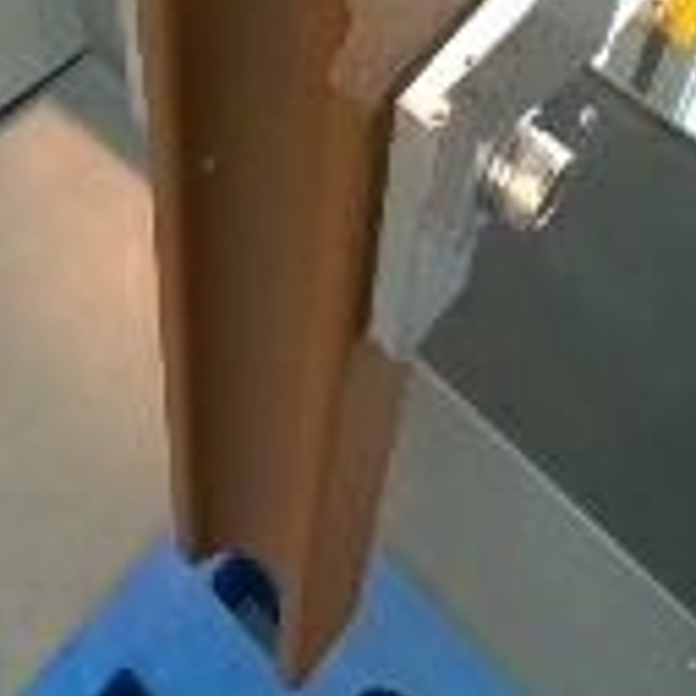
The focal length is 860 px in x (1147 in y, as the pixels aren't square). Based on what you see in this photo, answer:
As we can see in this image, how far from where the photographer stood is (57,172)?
52.3cm

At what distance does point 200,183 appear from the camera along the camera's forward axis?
0.152m

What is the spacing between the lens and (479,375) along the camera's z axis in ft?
1.519

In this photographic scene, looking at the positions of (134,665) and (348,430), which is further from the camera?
(134,665)

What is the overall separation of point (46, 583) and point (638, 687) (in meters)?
0.283

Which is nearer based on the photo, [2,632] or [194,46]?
[194,46]

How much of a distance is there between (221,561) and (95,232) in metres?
0.208

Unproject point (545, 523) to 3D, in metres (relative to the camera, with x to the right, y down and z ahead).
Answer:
(0.099, 0.067, 0.451)

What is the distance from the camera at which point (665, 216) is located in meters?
0.349

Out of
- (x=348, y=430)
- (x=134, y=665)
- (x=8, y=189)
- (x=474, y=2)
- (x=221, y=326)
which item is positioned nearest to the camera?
(x=474, y=2)

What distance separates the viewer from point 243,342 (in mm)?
174

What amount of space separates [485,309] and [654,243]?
0.320 feet

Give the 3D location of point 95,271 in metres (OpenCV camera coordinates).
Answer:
(-0.149, -0.034, 0.491)

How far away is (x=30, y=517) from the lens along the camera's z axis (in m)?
0.413

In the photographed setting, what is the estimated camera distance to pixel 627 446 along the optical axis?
41.8 centimetres

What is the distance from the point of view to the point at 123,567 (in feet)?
1.337

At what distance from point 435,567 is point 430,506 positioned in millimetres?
26

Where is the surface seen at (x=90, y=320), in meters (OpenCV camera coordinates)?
(-0.146, -0.012, 0.473)

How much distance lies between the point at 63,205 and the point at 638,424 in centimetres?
33.7

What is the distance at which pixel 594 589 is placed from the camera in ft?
1.436

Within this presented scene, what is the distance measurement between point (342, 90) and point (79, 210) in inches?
17.11

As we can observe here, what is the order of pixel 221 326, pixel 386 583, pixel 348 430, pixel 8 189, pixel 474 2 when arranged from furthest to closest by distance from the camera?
1. pixel 8 189
2. pixel 386 583
3. pixel 221 326
4. pixel 348 430
5. pixel 474 2

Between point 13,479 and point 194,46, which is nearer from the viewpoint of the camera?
point 194,46
